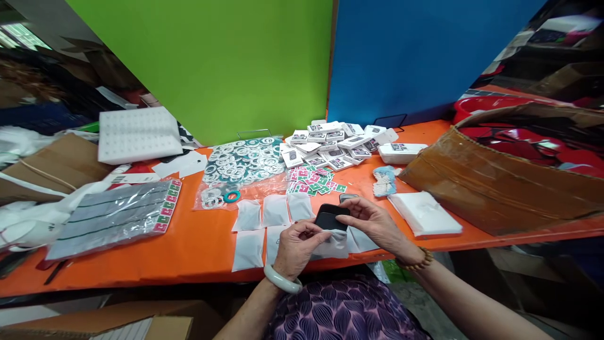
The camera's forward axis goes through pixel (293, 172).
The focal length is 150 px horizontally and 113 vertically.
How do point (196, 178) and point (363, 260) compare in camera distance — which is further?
point (196, 178)

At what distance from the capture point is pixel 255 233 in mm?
400

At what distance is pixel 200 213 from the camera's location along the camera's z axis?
0.472m

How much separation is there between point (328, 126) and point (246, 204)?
478 mm

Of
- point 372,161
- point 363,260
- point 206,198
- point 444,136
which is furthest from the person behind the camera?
point 372,161

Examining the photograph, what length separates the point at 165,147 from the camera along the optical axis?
67.5 centimetres

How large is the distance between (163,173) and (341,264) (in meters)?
0.790

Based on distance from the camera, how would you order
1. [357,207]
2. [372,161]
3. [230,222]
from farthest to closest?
[372,161]
[230,222]
[357,207]

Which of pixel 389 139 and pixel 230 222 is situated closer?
pixel 230 222

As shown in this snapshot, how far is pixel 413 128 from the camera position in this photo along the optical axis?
74.0cm

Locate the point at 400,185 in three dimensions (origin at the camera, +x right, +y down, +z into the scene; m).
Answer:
(0.342, 0.057, 0.479)

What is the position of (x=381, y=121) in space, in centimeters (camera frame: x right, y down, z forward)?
(39.7, -29.9, 67.6)

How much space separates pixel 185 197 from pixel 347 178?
0.575 meters

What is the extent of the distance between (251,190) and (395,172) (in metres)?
0.494

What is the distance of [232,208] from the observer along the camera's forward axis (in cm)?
47.6

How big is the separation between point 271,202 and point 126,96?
7.901ft

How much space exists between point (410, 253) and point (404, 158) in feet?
1.359

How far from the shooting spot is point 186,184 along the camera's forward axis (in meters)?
0.583

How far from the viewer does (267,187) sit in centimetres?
51.4

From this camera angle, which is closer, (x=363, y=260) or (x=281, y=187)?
(x=363, y=260)

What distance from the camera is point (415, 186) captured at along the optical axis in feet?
1.498

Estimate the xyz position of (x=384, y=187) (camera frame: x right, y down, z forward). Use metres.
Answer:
(0.281, 0.064, 0.465)

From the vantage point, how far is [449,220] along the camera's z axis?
0.350 metres
